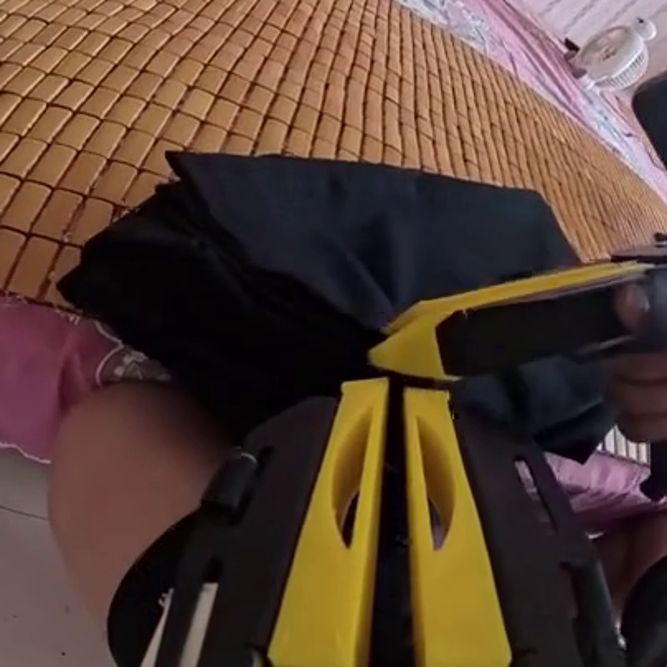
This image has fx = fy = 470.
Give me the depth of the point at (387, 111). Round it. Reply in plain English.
The depth of the point at (387, 111) is 45 centimetres.
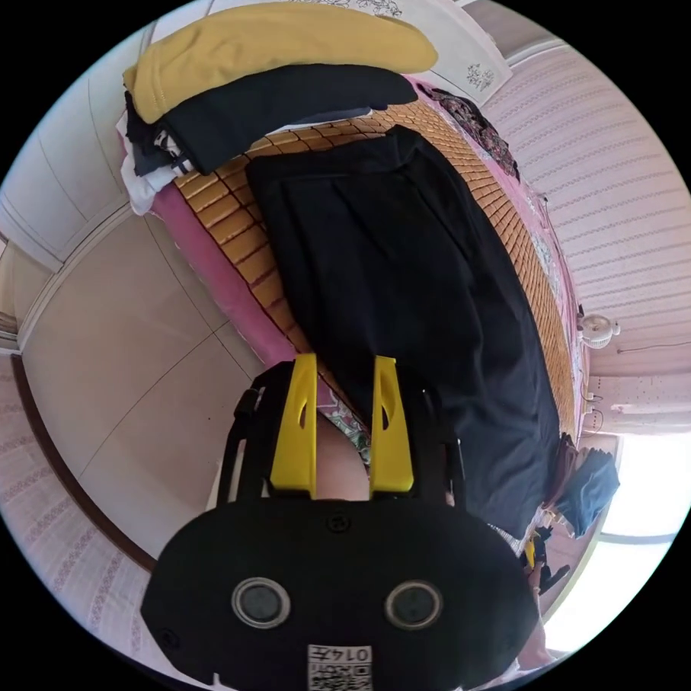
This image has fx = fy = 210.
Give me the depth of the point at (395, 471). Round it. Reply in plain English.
The depth of the point at (395, 471) is 6 centimetres.
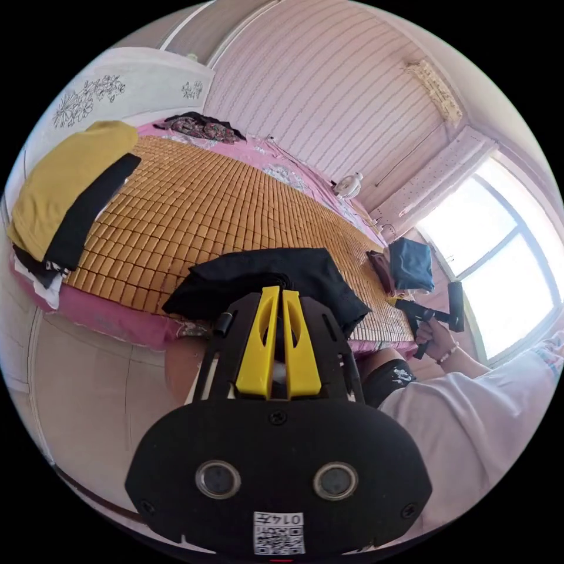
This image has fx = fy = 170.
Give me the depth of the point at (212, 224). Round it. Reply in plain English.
The depth of the point at (212, 224) is 34 centimetres.
